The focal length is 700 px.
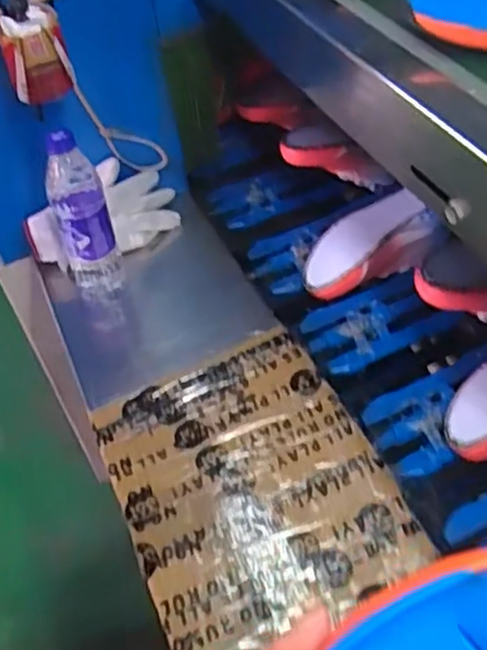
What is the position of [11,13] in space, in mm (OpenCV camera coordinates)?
(-243, -324, 687)

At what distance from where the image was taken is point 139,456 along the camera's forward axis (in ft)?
2.446

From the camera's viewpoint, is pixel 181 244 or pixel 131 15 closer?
pixel 131 15

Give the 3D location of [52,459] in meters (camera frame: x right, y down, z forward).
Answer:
(-0.461, 0.310, 1.760)

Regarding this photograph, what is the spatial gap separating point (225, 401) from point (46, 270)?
31.5 centimetres

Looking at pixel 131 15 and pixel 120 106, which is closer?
pixel 131 15

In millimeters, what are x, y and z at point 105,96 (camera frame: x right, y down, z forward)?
(-190, -314, 921)

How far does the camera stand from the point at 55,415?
1.790 meters

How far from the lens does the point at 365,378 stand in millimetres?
1037

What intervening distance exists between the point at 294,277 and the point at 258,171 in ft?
0.650

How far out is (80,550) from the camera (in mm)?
1705

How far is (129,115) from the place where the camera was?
92.8 cm

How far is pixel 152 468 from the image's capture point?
736 millimetres

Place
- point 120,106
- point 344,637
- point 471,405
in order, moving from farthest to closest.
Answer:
point 120,106 → point 471,405 → point 344,637

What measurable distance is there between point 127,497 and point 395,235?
42.7 centimetres

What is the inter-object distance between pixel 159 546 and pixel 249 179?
0.528 m

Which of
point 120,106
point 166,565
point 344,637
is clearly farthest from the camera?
point 120,106

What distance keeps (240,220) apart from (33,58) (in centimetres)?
39.0

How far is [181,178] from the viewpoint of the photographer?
980mm

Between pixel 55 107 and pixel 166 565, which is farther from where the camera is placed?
pixel 55 107

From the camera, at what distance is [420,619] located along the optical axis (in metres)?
0.248

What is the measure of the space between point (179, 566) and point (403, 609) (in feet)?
1.484

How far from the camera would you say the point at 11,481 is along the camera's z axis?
178.8 cm
